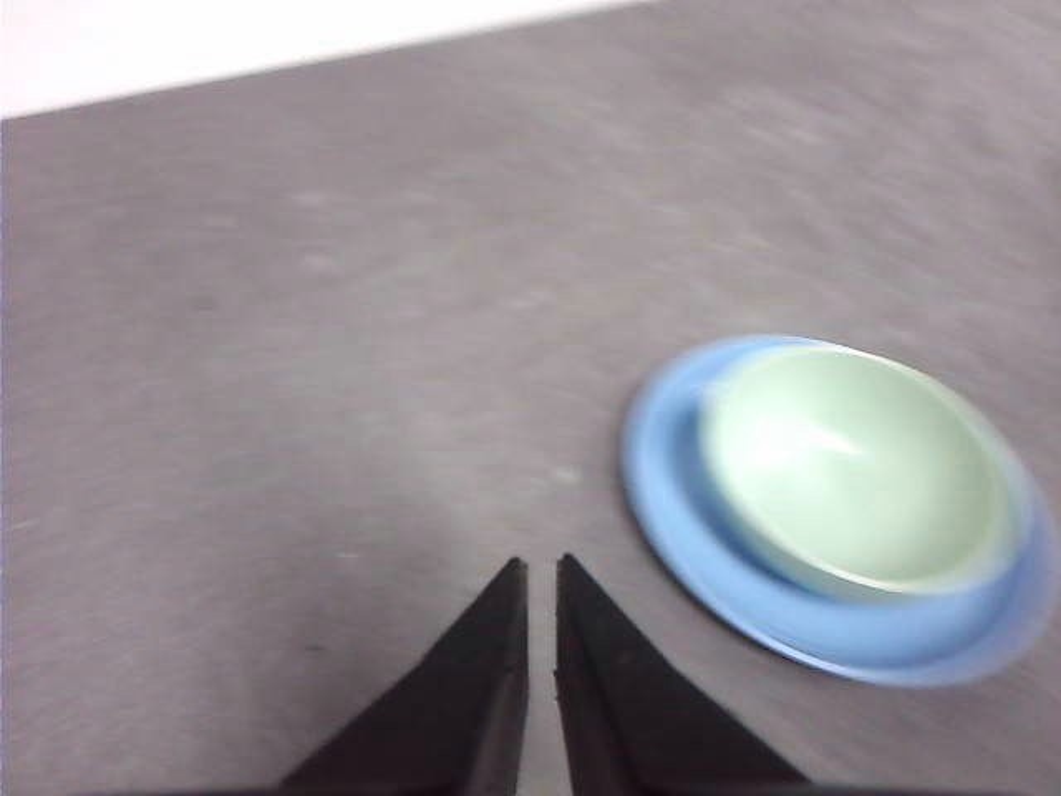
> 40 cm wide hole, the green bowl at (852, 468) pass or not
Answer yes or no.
Yes
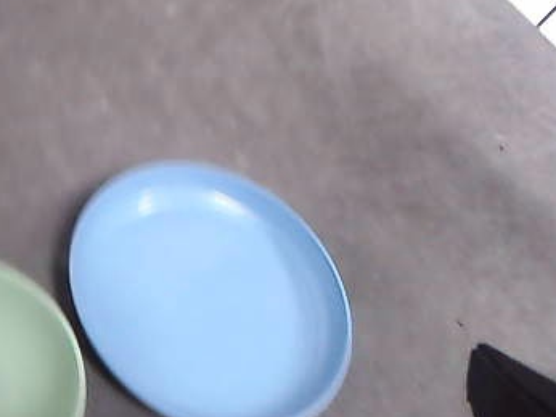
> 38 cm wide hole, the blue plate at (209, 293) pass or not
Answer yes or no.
Yes
